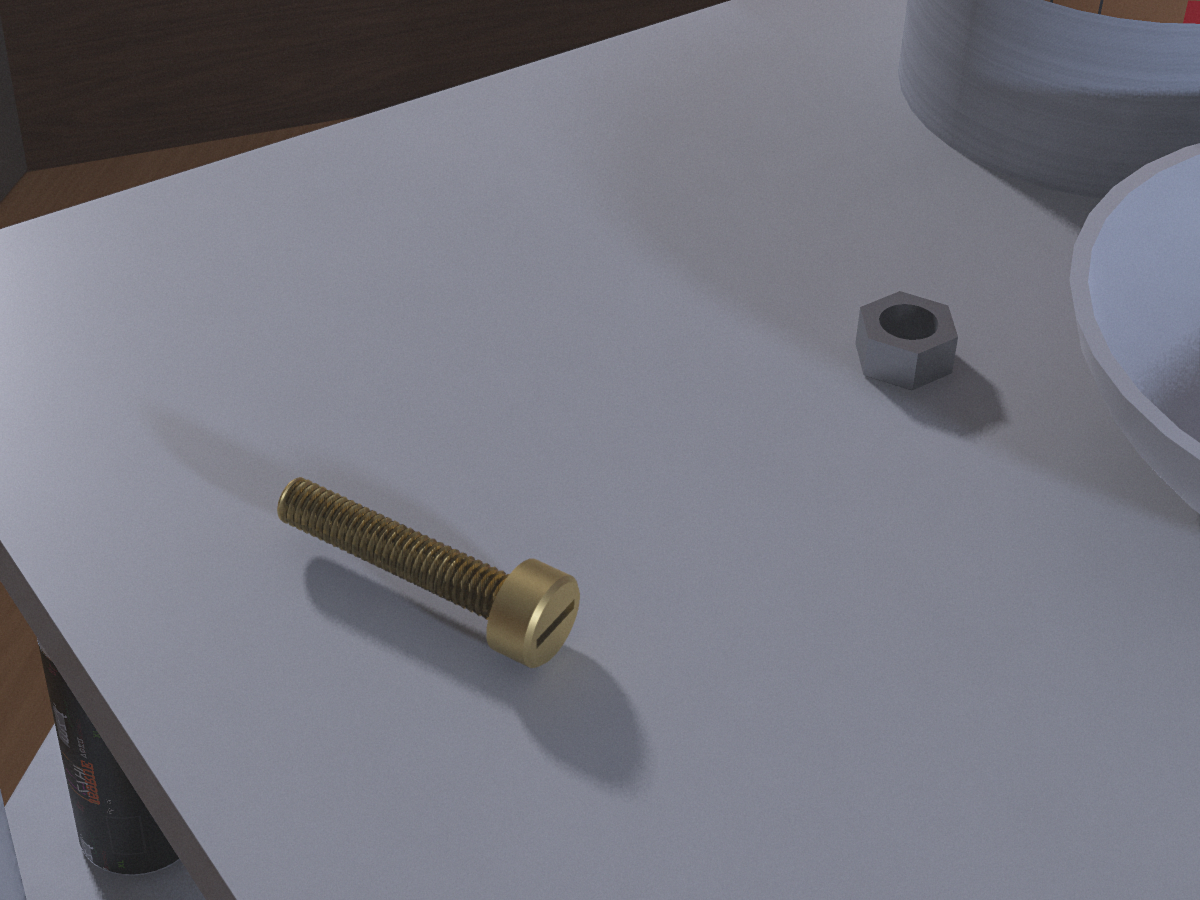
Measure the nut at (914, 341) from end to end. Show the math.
Physical size ≈ 1.8 cm
Endpoints: (857, 332), (955, 348)
Apparent size = √((955 − 857)² + (348 − 332)²) = 99 px
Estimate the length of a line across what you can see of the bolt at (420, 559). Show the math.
Physical size ≈ 5.2 cm
Endpoints: (281, 493), (570, 631)
Apparent size = √((570 − 281)² + (631 − 493)²) = 320 px
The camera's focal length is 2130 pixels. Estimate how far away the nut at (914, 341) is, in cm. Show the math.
Distance = focal length × physical size / apparent size = 2130 × 1.8 / 99 = 38.7 cm
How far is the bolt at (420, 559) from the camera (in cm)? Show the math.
Distance = focal length × physical size / apparent size = 2130 × 5.2 / 320 = 34.6 cm
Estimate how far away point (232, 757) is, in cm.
30.9
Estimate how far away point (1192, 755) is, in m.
0.314
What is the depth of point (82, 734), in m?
0.858
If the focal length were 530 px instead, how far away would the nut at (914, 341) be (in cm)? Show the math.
Distance = focal length × physical size / apparent size = 530 × 1.8 / 99 = 9.6 cm
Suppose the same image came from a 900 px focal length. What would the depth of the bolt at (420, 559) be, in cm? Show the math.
Distance = focal length × physical size / apparent size = 900 × 5.2 / 320 = 14.6 cm
